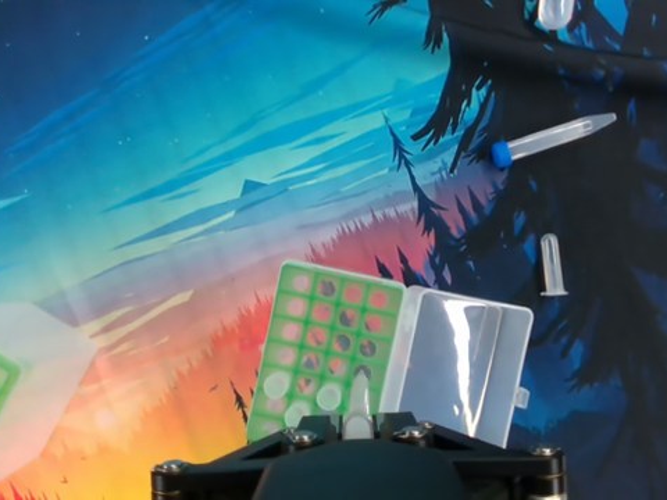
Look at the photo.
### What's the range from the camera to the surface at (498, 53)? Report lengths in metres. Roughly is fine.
Estimated at 0.53 m.

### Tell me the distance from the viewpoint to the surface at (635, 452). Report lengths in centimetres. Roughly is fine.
I'd estimate 53 cm.

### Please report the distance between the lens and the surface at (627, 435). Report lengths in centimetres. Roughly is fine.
Its depth is about 53 cm.

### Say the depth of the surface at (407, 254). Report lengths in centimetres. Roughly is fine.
Maybe 55 cm.

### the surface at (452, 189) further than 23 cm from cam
yes

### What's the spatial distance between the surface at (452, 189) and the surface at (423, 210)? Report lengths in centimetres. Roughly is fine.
Straight line: 3 cm.

